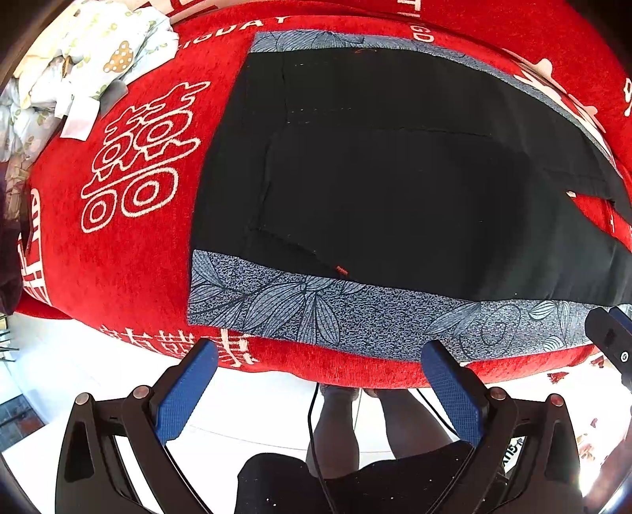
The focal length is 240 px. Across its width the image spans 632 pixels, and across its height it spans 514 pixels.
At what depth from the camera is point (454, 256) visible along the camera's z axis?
0.546 ft

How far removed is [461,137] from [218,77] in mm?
256

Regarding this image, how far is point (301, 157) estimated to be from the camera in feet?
0.600

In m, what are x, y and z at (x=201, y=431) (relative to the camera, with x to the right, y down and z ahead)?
(-0.486, 0.681, 0.770)

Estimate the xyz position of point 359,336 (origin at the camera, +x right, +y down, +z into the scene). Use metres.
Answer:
(0.034, 0.053, 0.186)

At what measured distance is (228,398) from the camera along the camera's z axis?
0.763 m

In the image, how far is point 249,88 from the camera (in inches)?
7.19

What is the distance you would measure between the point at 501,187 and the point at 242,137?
216 millimetres

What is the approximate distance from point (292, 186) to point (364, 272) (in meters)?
0.088

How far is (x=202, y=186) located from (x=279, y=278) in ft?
0.351

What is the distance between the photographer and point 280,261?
0.191 metres

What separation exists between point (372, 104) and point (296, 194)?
0.110 meters

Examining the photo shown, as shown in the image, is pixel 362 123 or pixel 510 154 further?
pixel 362 123

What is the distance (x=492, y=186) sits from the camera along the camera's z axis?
0.454 ft

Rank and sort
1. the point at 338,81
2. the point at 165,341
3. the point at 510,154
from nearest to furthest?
the point at 510,154
the point at 338,81
the point at 165,341

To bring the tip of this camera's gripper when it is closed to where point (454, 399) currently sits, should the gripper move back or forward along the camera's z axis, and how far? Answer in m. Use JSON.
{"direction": "back", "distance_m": 0.056}

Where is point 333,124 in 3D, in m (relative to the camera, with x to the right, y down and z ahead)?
(0.014, -0.123, 0.181)

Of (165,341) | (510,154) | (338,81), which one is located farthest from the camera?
(165,341)

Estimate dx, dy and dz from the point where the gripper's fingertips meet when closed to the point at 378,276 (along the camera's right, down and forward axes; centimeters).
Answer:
(4.6, -2.9, 5.0)

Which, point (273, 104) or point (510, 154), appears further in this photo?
point (273, 104)

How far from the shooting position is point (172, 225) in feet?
0.645

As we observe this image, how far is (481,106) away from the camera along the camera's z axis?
13.9cm

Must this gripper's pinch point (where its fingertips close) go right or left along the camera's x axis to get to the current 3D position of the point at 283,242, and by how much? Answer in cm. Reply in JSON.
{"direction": "left", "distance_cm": 2.7}

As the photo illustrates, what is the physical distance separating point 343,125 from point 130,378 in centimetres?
121.8

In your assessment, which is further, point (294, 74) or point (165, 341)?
point (165, 341)

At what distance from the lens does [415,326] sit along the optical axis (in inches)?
7.09

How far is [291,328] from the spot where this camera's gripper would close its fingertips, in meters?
0.066
